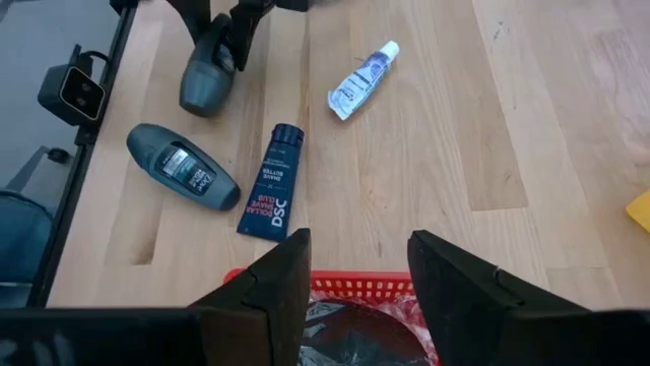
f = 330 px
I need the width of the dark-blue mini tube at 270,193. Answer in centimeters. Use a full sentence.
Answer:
The real width of the dark-blue mini tube at 270,193 is roughly 3.4 centimeters.
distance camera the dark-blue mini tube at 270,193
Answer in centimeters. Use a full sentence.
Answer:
In camera coordinates, the dark-blue mini tube at 270,193 has a depth of 28.9 centimeters.
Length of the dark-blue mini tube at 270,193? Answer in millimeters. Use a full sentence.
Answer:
Lengthwise, the dark-blue mini tube at 270,193 comes in at around 103 millimeters.
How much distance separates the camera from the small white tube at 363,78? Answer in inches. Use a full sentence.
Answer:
Seen from the camera, the small white tube at 363,78 lies at a depth of 12.7 inches.
